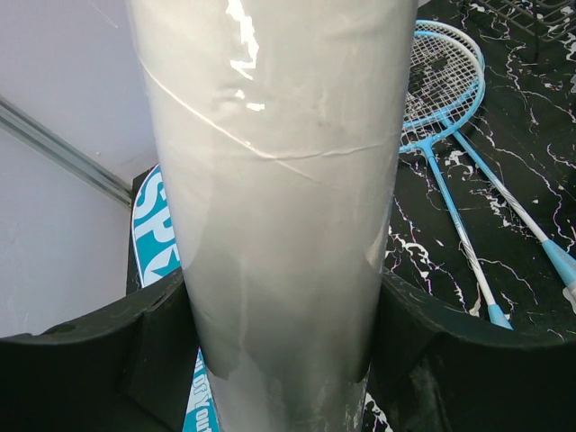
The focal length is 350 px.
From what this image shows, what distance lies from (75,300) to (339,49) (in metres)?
0.588

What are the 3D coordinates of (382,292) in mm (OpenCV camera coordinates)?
(28, 22, 105)

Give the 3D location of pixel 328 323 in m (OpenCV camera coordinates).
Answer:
(0.010, 0.027, 0.091)

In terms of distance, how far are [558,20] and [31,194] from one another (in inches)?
30.98

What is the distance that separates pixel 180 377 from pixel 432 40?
1.900ft

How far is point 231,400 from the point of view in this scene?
113mm

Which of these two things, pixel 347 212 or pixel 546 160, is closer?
pixel 347 212

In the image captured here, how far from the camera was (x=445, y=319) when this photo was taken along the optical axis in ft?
0.255

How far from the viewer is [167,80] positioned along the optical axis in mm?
68

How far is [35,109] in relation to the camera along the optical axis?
1.889 feet

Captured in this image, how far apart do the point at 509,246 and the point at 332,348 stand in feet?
1.074

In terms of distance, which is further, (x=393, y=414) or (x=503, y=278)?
(x=503, y=278)

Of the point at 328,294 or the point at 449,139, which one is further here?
the point at 449,139

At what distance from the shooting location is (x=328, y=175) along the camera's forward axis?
0.233ft

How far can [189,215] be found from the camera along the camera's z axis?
8.3cm

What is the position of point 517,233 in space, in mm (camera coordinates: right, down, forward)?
(230, 14, 350)

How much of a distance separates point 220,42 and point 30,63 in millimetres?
629

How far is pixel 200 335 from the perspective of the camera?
4.44 inches

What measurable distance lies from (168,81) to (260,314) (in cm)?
5.7

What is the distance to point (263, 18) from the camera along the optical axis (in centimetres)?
5.7

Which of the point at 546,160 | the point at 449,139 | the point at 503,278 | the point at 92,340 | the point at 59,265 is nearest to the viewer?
the point at 92,340

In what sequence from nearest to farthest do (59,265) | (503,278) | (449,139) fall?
(503,278)
(449,139)
(59,265)

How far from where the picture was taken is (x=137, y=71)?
0.570 meters
